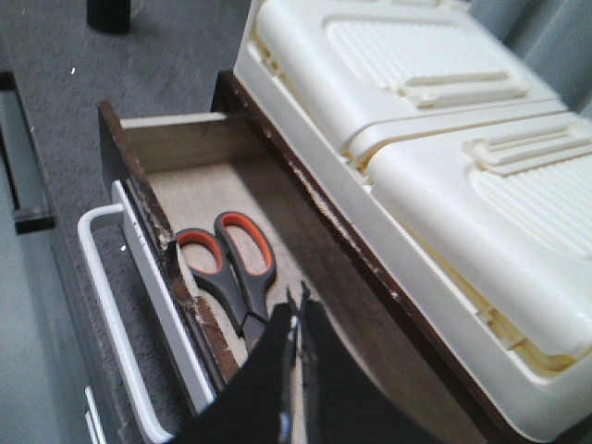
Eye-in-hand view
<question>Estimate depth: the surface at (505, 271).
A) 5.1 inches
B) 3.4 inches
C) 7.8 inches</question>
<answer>C</answer>
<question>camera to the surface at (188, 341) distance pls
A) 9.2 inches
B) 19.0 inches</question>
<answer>A</answer>
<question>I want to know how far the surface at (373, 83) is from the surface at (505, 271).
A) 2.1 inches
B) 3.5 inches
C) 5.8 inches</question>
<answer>C</answer>
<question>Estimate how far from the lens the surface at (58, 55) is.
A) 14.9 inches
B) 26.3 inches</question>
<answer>B</answer>
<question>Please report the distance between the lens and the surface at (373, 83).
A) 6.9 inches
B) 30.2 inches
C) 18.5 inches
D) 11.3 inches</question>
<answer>D</answer>
